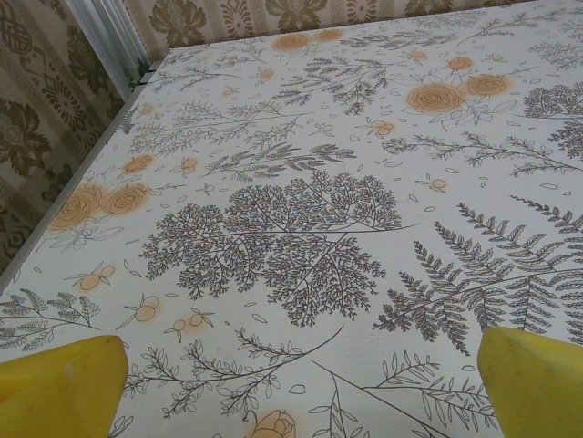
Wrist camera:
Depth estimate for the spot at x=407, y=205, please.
~207 millimeters
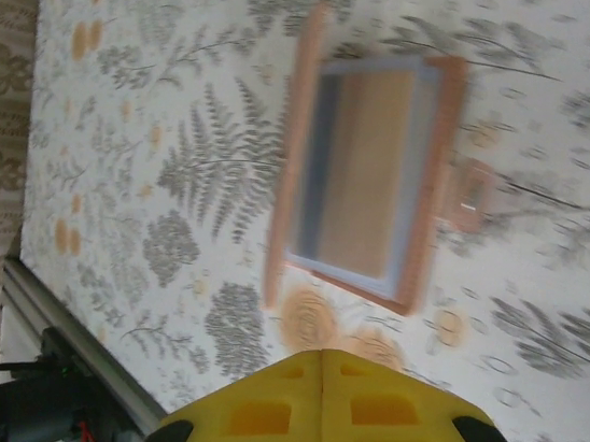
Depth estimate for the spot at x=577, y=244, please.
~131 millimeters
